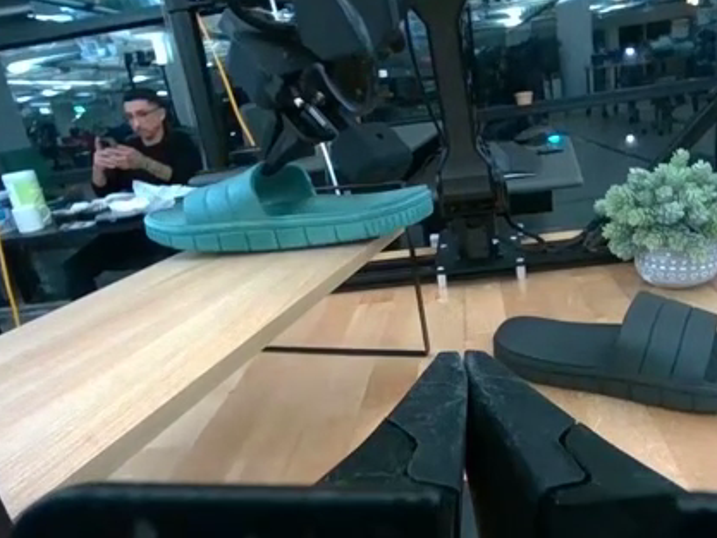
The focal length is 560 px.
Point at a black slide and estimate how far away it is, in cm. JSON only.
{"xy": [657, 360], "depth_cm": 42.4}
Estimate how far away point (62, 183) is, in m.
2.56
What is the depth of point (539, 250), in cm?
77.5
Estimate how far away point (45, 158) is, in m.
3.41
